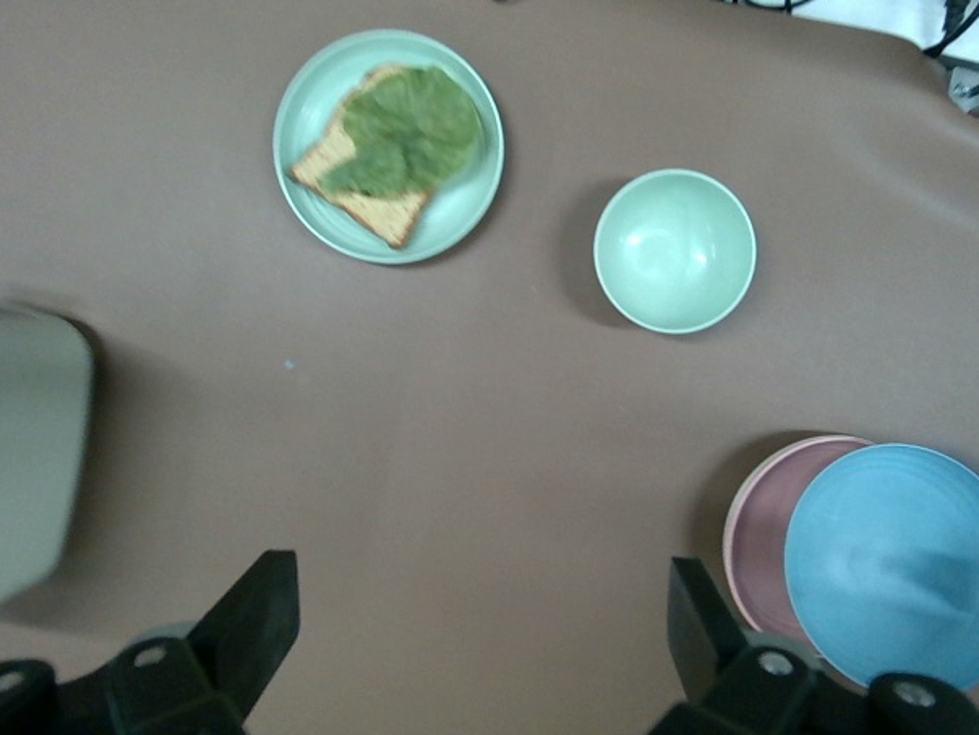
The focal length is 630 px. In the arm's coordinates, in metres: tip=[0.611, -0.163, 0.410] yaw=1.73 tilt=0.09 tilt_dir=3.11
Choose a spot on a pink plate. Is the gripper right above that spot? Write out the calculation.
Pink plate: at (762, 508)
Going straight down, the gripper lands at: (506, 420)
Error right in the picture ≈ 0.222 m
Error up in the picture ≈ -0.080 m
Picture right, in the arm's axes = (cos(yaw), sin(yaw)) = (cos(1.73), sin(1.73)) = (-0.159, 0.987)
Picture up, in the arm's axes = (-sin(yaw), cos(yaw)) = (-0.987, -0.159)
Move = error right × picture right + error up × picture up = 0.222 × (-0.159, 0.987) + (-0.080) × (-0.987, -0.159) = (0.044, 0.232) m
Target = tip + move = (0.611, -0.163) + (0.044, 0.232) = (0.655, 0.069) m
Length of the move = √(0.044² + 0.232²) = 0.236 m
Lined up (within 0.02 m)? 0.236 ≥ 0.02, so no
